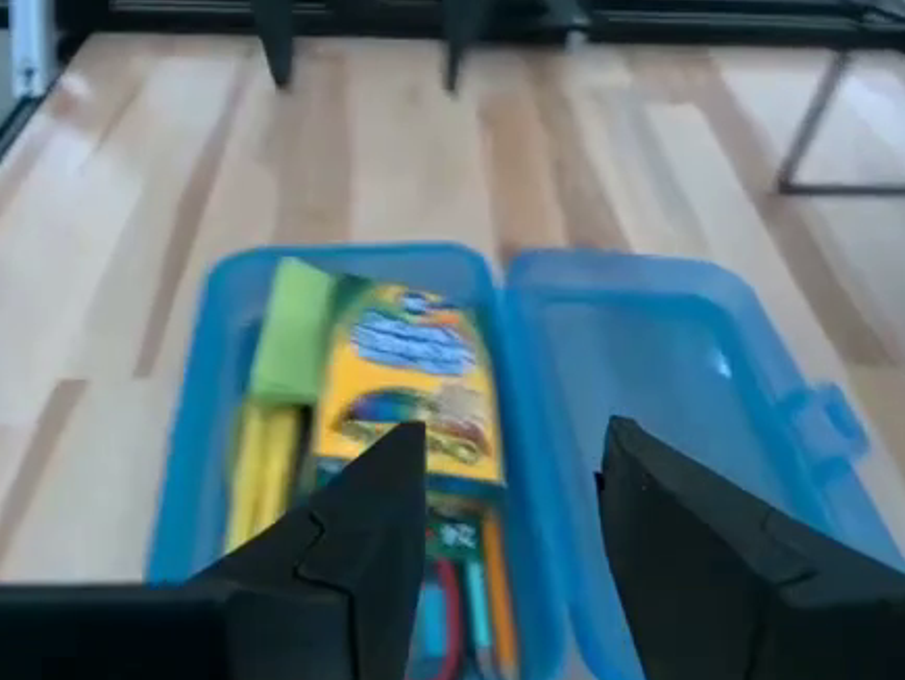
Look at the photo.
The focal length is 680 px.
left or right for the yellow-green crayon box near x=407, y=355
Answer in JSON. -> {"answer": "left"}
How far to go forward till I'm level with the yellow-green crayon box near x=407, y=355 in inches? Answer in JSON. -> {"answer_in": 6.3}
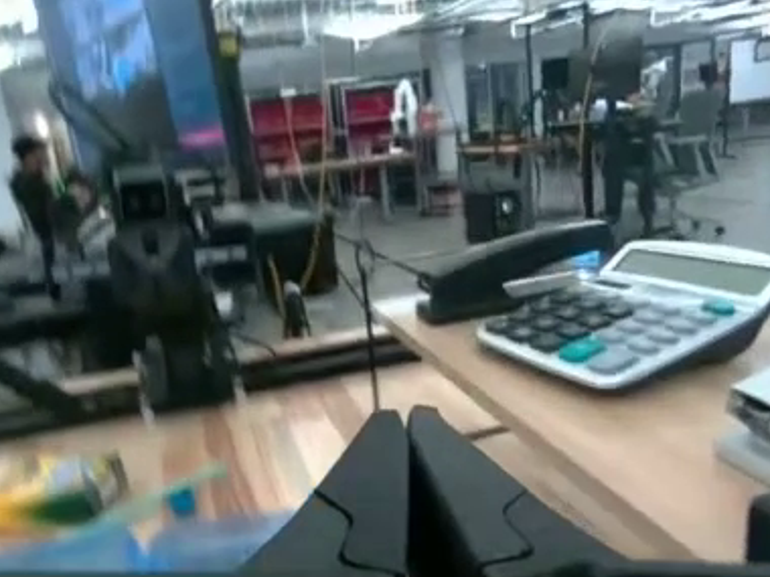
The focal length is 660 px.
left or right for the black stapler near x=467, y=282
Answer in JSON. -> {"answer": "right"}
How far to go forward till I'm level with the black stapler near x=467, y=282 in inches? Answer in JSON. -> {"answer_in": 14.4}
